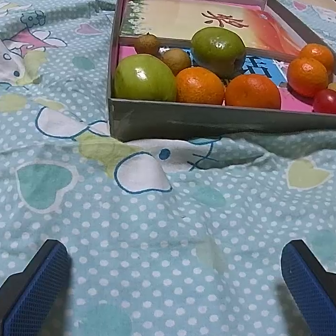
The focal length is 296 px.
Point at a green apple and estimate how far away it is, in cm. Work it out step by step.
Location: (145, 77)
Edge pixels: (113, 76), (174, 78)
Apparent size = sqrt((174 - 113)^2 + (78 - 76)^2) = 61 px
Real size: about 4.0 cm
Distance from the camera = focal length * real size / apparent size = 296 * 4.0 / 61 = 19.4 cm
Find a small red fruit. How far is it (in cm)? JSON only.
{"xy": [329, 102], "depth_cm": 22.0}
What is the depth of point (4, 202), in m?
0.124
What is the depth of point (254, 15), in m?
0.367
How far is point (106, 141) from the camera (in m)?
0.155
